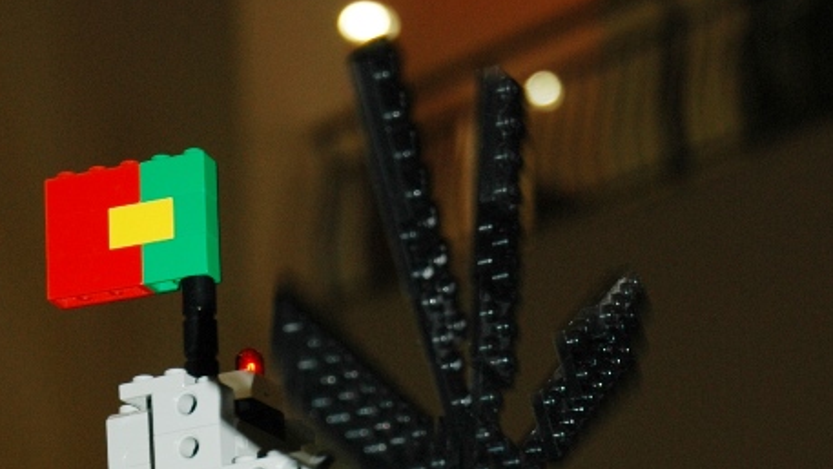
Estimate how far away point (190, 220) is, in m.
0.711
